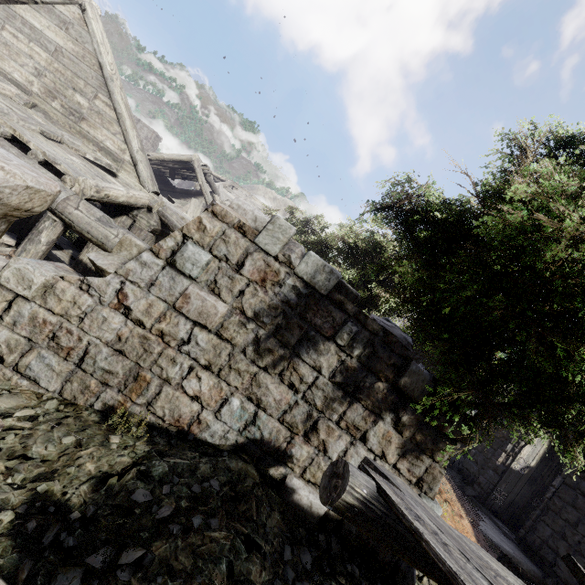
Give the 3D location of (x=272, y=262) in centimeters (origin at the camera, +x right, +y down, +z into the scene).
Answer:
(-25, -38, 377)

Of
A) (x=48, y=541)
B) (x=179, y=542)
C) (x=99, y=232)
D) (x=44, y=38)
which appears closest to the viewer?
(x=48, y=541)

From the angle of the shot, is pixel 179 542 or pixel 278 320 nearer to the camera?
pixel 179 542

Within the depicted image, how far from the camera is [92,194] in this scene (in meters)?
5.77

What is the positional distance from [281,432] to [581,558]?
31.5 feet

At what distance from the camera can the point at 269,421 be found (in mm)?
3812

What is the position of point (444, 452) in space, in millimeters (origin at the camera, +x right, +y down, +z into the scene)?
(1885, 1987, 3623)

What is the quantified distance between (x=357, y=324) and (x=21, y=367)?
416 centimetres

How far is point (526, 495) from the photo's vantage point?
1027cm

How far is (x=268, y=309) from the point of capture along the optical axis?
378 cm

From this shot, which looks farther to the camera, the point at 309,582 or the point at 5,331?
the point at 5,331

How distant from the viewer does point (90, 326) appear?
11.7ft

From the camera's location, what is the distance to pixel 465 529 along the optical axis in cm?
693

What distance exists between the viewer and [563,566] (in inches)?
298

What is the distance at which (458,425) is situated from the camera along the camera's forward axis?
12.8 feet

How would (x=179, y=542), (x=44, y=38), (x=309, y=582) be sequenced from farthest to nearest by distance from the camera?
(x=44, y=38)
(x=309, y=582)
(x=179, y=542)

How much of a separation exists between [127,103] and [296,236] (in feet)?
43.2

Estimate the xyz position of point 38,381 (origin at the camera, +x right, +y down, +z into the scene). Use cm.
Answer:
(-307, 108, 354)

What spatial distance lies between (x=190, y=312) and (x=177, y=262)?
2.05 feet

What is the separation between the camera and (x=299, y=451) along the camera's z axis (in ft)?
12.7

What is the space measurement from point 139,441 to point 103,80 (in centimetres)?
911

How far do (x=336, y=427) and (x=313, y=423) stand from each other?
31 cm

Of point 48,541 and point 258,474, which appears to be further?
point 258,474
